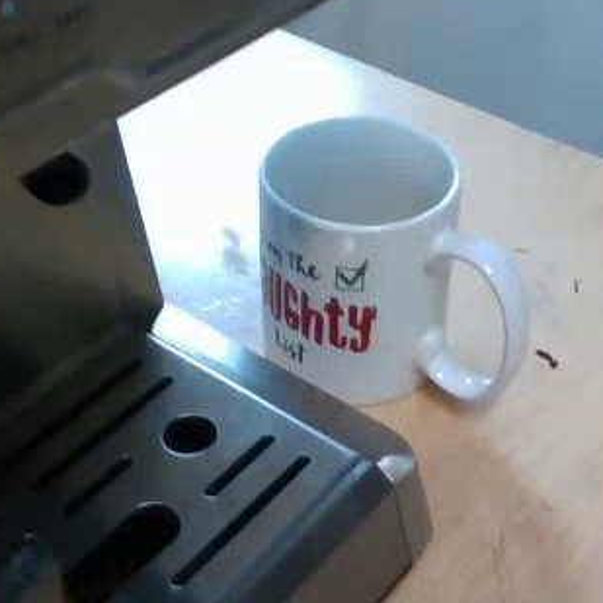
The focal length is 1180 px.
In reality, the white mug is 3.9 inches wide.
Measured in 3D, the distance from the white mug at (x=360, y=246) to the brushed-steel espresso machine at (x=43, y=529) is 6.0 inches.
